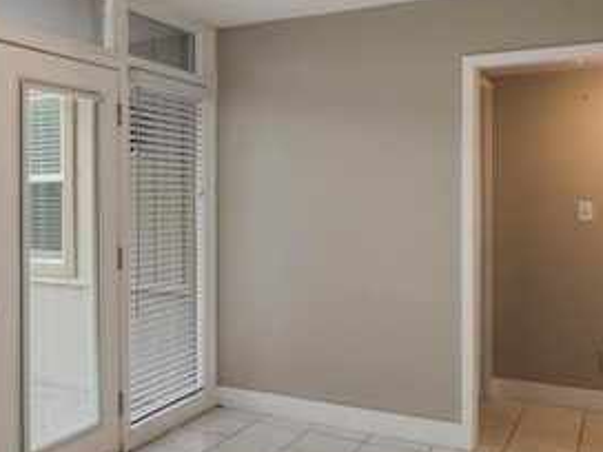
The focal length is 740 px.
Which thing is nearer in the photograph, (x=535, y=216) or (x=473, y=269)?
(x=473, y=269)

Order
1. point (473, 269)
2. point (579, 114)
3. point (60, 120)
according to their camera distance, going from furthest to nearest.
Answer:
point (579, 114), point (473, 269), point (60, 120)

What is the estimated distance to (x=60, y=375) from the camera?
11.1 feet

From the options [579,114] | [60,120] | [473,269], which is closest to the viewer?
[60,120]

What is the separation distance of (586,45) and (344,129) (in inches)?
50.2

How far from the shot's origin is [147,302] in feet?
13.5

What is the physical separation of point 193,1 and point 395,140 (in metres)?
1.39

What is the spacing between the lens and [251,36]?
4.66 m

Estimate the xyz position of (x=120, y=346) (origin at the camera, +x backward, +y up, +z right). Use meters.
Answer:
(-3.79, -0.64, -0.95)

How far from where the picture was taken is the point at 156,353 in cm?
424

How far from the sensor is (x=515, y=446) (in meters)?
4.42

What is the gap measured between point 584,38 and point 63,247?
9.16 feet

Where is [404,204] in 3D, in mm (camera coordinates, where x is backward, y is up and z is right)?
(-4379, 122, 550)

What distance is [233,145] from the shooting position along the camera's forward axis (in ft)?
15.5

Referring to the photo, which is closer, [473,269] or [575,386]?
[473,269]

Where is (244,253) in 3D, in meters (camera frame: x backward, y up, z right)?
(-4.74, -0.18, -0.37)

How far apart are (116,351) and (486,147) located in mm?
2841

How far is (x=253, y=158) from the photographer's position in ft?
15.4

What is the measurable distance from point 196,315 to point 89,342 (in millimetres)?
1155

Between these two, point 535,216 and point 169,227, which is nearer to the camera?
point 169,227

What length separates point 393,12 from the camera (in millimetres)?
4357

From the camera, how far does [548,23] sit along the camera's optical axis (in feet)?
13.4

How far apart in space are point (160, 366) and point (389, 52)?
224cm
